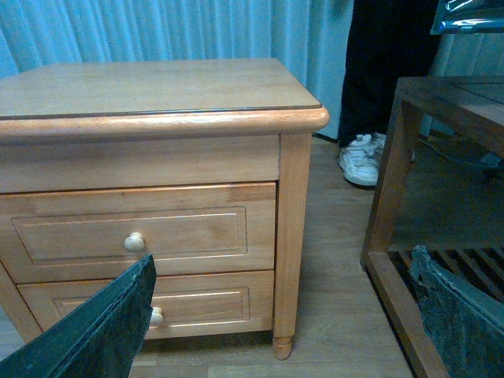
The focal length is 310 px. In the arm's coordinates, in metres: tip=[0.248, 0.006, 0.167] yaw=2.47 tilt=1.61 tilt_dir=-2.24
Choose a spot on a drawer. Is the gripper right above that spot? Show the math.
Drawer: at (189, 232)
Going straight down, the gripper lands: below the image
Offset right in the image ≈ -0.098 m
Offset up in the image ≈ 0.262 m
Image right, in the arm's axes = (cos(yaw), sin(yaw)) = (cos(2.47), sin(2.47)) = (-0.783, 0.622)
Image up, in the arm's axes = (-sin(yaw), cos(yaw)) = (-0.622, -0.783)
Move = offset right * image right + offset up * image up = -0.098 * (-0.783, 0.622) + 0.262 * (-0.622, -0.783) = (-0.086, -0.266) m
Goal = tip + move = (0.248, 0.006) + (-0.086, -0.266) = (0.162, -0.260) m
Distance to move = sqrt((-0.086)^2 + (-0.266)^2) = 0.280 m
Lined up (within 0.02 m)? 0.280 >= 0.02, so no
